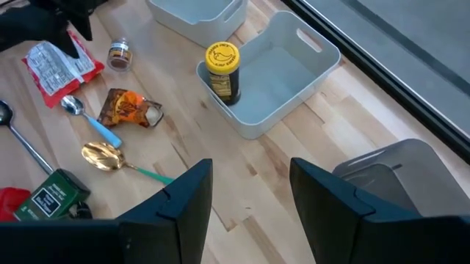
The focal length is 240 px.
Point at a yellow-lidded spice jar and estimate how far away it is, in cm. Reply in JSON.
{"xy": [222, 54], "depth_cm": 33.3}
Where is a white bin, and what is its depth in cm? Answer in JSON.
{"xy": [284, 68], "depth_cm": 44.9}
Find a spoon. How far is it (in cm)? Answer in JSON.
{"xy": [72, 105], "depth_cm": 42.7}
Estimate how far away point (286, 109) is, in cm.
37.3
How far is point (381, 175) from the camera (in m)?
0.360
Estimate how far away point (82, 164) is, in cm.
39.7
